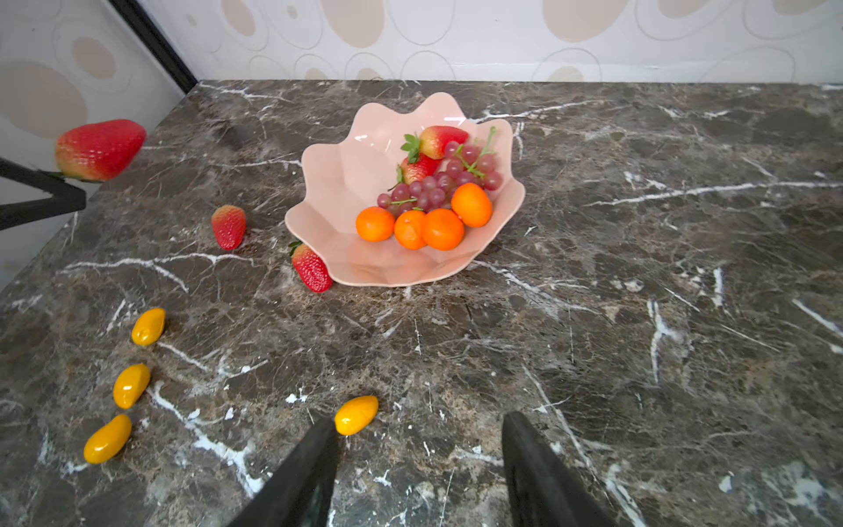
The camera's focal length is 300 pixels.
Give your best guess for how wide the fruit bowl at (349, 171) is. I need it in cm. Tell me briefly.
Looks like 23.8 cm.
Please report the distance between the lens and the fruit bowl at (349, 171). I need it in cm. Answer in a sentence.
The camera is 37.6 cm from the fruit bowl at (349, 171).
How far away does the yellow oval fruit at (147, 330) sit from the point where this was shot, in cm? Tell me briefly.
32.7 cm, roughly.
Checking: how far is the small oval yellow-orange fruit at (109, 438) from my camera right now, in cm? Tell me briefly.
27.7 cm from the camera.
